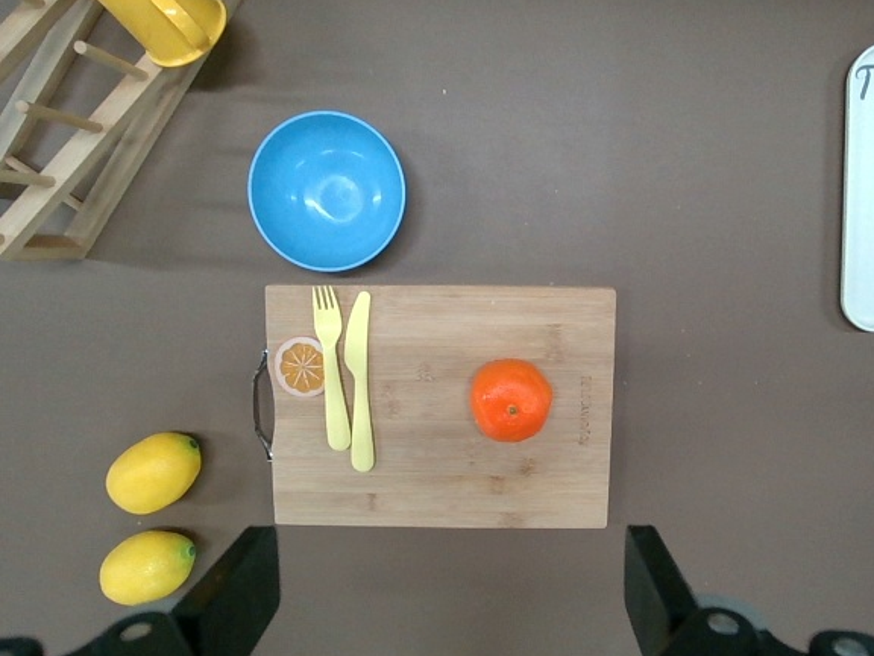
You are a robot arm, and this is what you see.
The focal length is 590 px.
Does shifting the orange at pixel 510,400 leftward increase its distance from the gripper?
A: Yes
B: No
B
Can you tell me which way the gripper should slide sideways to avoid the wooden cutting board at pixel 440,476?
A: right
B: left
A
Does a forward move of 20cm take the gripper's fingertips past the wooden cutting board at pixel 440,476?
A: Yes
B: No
B
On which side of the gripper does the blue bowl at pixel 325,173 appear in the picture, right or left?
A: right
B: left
B
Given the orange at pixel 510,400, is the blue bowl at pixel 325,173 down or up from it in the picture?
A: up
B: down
A
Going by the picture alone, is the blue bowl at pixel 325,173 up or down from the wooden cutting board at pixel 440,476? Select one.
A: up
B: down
A
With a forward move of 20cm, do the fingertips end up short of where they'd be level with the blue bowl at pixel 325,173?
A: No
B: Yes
B
